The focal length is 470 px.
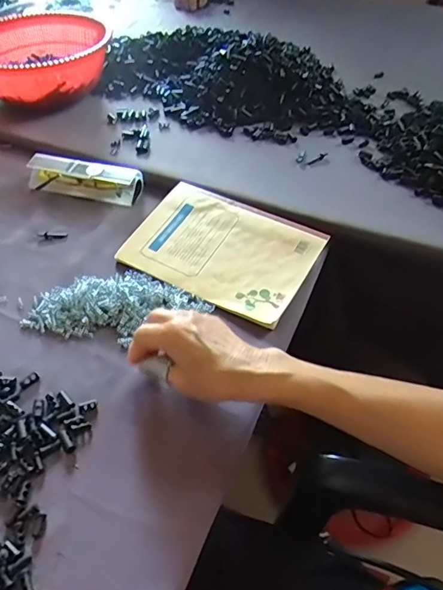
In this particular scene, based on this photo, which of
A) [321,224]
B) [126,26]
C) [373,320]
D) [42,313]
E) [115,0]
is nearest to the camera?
[42,313]

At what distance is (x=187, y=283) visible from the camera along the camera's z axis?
0.519 m

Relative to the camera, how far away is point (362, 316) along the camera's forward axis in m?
0.665

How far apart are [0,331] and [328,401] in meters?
0.337

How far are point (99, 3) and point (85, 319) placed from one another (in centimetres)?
105.3

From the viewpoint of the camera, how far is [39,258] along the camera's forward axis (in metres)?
0.560

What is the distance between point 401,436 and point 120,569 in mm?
233

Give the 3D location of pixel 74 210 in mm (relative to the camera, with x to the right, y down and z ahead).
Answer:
(-196, -112, 627)

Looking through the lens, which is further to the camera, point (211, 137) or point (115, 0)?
point (115, 0)

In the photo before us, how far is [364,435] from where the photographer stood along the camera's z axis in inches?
15.02

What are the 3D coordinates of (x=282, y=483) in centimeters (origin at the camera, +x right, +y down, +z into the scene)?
(9.3, 28.7, 71.3)

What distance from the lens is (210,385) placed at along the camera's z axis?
14.80 inches

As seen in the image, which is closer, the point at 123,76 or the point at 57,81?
the point at 57,81

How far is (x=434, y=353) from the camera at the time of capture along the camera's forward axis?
2.126 ft

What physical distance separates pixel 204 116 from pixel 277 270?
351mm

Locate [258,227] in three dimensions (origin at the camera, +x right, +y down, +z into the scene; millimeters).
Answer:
(45, -82, 567)

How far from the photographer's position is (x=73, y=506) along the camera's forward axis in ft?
1.201

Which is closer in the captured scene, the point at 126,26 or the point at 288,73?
the point at 288,73

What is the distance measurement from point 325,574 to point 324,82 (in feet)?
2.373

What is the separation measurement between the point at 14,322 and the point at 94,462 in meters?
0.190

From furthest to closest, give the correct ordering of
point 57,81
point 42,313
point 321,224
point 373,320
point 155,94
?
point 155,94 → point 57,81 → point 373,320 → point 321,224 → point 42,313

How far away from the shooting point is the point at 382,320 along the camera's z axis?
2.155 ft

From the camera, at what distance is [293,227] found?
55.6 cm
